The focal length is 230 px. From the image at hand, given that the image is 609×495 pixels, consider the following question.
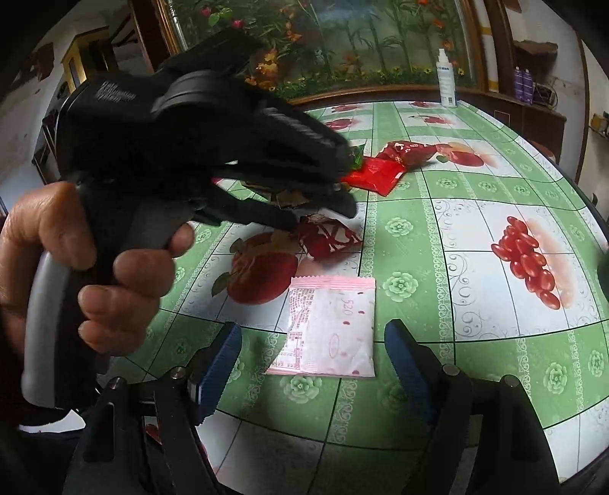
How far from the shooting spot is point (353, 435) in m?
0.087

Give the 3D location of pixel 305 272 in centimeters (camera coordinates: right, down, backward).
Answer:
(-0.4, 0.7, -16.8)

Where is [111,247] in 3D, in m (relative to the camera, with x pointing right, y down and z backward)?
(-0.075, -0.005, -0.064)

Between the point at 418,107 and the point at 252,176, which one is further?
the point at 418,107

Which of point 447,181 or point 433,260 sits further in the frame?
point 447,181

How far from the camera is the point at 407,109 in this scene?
0.449 m

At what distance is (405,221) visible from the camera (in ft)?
0.584

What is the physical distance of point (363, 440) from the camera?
0.084 meters

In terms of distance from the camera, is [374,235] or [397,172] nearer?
[374,235]

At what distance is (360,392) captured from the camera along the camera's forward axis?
0.102 meters

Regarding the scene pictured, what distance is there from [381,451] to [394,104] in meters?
0.713

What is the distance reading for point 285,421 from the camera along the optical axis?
99 millimetres

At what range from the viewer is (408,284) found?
0.138 meters

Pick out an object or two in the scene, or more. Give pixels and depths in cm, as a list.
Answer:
- pink packet [327, 328]: 12.3 cm

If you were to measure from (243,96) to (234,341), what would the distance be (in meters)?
0.101

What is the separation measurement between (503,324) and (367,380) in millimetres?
88

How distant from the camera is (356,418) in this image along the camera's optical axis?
9.3 cm

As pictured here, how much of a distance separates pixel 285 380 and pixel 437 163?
0.273 meters
